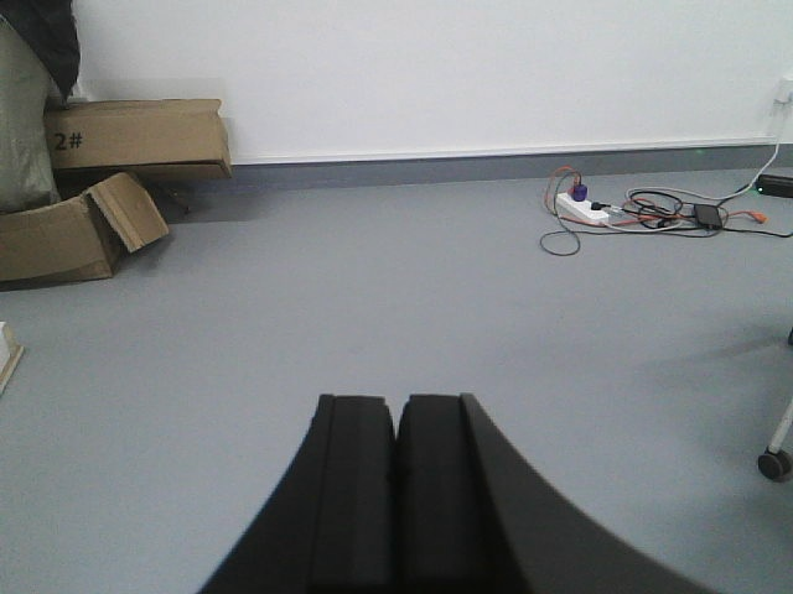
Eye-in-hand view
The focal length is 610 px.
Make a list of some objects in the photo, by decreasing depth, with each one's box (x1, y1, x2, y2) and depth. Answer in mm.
- white power strip: [556, 193, 610, 224]; 2176 mm
- black power adapter: [693, 204, 724, 230]; 2173 mm
- cardboard box: [45, 99, 230, 181]; 1887 mm
- cardboard box: [0, 173, 169, 282]; 1714 mm
- gray plastic bag: [0, 16, 59, 213]; 1608 mm

